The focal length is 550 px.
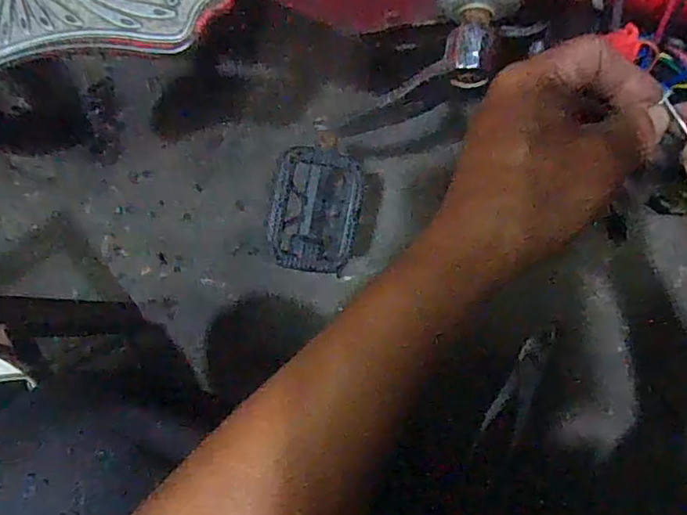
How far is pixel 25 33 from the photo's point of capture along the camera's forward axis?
0.328m

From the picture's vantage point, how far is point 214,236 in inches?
25.66

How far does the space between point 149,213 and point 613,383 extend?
21.79 inches

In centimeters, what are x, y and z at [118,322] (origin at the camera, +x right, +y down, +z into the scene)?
(-25.3, 7.4, 61.4)

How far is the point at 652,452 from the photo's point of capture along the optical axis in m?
0.525

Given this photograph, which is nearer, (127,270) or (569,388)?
(569,388)

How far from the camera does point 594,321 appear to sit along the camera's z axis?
0.560m

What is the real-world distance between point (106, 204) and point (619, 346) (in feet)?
1.997

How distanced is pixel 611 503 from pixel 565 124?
449mm

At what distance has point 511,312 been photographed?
57.0 cm

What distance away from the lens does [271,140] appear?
0.652 metres

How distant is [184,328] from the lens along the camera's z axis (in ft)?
2.104

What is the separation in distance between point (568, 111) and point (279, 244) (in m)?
0.243

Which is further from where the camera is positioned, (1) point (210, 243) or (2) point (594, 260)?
(1) point (210, 243)

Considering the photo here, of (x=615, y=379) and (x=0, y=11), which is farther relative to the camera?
(x=615, y=379)

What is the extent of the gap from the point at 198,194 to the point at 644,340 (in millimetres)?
514

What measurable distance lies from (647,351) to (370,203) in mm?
334

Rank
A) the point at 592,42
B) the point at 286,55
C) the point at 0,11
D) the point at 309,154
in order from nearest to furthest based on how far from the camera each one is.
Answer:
the point at 592,42
the point at 0,11
the point at 309,154
the point at 286,55

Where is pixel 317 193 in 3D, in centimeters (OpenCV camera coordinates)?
(-2.0, -4.9, 41.9)

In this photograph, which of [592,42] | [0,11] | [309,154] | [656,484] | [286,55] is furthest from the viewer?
[286,55]

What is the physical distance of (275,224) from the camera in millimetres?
410

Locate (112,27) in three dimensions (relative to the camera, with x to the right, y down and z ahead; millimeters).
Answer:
(-137, -137, 324)

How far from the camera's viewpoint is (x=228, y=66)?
0.645 m
